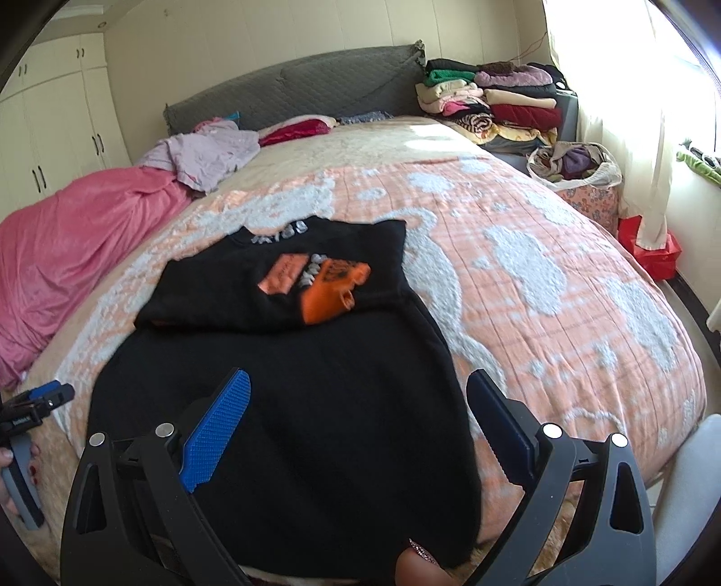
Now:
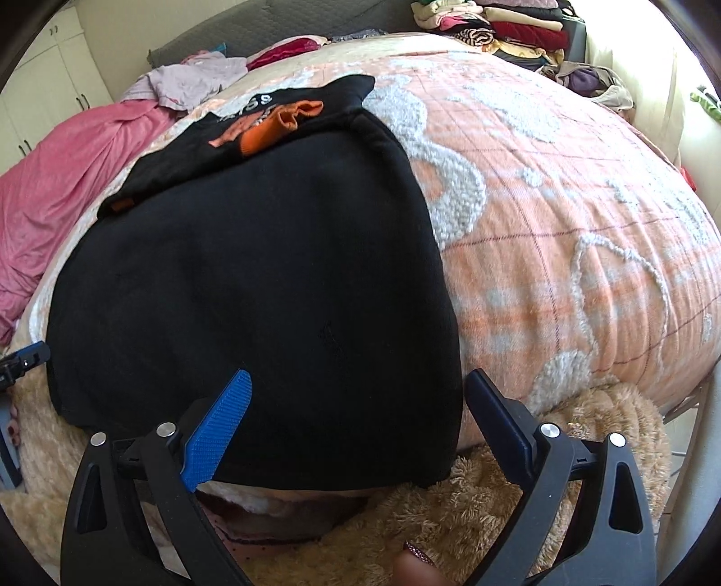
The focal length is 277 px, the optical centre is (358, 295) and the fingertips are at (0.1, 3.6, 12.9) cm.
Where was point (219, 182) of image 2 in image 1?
[284, 350]
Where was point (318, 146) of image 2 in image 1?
[376, 332]
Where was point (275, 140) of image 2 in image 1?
[335, 315]
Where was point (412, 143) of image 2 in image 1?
[452, 334]
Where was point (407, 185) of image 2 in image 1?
[452, 387]
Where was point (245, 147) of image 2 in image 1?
[307, 316]
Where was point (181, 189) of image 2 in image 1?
[243, 344]
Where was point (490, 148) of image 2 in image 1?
[511, 339]
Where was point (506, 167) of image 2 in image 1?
[521, 361]
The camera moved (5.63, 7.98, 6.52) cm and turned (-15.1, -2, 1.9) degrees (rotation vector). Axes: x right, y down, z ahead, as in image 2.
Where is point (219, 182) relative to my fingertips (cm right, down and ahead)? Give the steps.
Same point in image 1: (284, 350)
Lens distortion: too large to triangulate
Depth by eye ≈ 19.1 cm
Right of the camera ≈ -11.3 cm
Down from the camera ≈ -9.2 cm
From the fingertips = (right, down, depth) - fingertips = (-11.3, -9.2, 19.1) - (0.1, 3.6, 12.9) = (-11.4, -12.8, 6.2) cm
Between the fingers? no
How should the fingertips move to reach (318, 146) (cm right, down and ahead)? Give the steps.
Same point in image 1: (376, 332)
Lens distortion: too large to triangulate
Depth by eye ≈ 18.6 cm
Right of the camera ≈ -3.1 cm
Down from the camera ≈ -11.3 cm
From the fingertips = (right, down, depth) - fingertips = (-3.1, -11.3, 18.6) - (0.1, 3.6, 12.9) = (-3.2, -14.9, 5.7) cm
Between the fingers? no
